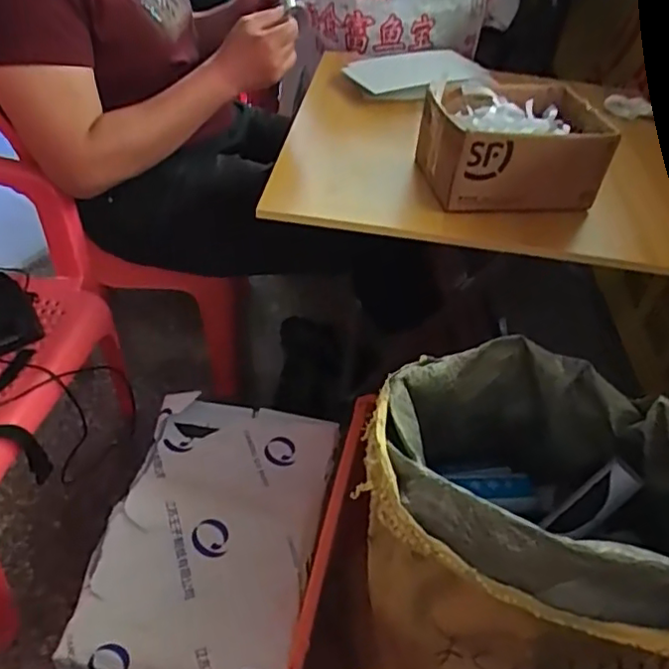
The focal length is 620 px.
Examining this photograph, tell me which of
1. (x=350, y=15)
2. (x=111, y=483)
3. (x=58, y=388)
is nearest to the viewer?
(x=58, y=388)

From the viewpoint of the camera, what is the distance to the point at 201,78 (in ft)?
2.911

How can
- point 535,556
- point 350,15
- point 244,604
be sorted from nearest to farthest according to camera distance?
point 535,556 < point 244,604 < point 350,15

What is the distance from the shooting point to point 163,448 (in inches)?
35.44

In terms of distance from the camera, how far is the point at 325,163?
949 mm

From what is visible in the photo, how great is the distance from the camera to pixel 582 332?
3.788ft

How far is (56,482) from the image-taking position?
1068 mm

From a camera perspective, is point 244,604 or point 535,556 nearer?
point 535,556

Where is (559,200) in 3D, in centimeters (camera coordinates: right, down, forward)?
(29.0, -17.2, 79.5)

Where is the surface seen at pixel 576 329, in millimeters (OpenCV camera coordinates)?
(451, -10, 1149)

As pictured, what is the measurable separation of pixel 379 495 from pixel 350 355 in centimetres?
71.3

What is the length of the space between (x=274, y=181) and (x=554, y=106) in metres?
0.402

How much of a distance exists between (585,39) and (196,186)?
43.13 inches

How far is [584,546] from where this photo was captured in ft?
1.457

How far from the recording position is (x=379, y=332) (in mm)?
1174

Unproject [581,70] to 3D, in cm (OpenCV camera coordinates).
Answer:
(61.4, -65.6, 153.4)

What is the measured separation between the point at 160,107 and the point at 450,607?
72.3cm

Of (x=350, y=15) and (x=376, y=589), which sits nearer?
(x=376, y=589)

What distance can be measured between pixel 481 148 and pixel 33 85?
0.562 meters

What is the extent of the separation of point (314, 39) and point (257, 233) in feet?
2.154

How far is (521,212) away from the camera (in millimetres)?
806

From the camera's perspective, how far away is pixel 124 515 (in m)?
0.773

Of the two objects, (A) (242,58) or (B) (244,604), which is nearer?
(B) (244,604)
